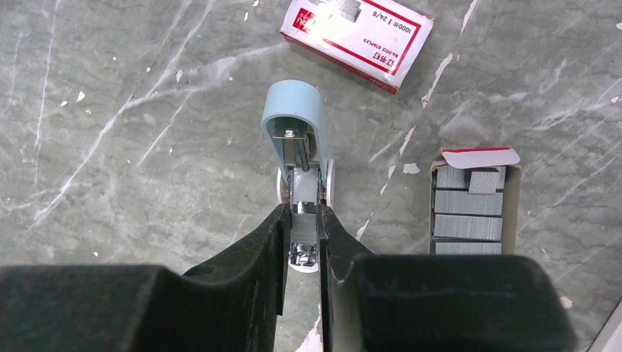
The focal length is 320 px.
(1) Is it the case that the surface at (235, 262) is closer to the camera than the surface at (437, 95)? Write 1 for yes and 0 for no.
Solution: 1
(2) Find the depth of the surface at (530, 257). Report lengths in cm.
Solution: roughly 17.3 cm
(3) How far into the scene is the surface at (0, 112), counting from the camera? Report lengths in cm.
Solution: roughly 20.6 cm
(4) Need to know the nearer one: the surface at (520, 165) or the surface at (237, 270).
Solution: the surface at (237, 270)
(5) Length of the straight line joining the surface at (431, 329) and the surface at (437, 95)? Report lengths in cm.
Solution: roughly 16.1 cm
(6) is the camera less than 1.4 cm away from the surface at (431, 329)
Write 1 for yes and 0 for no.
Solution: 0
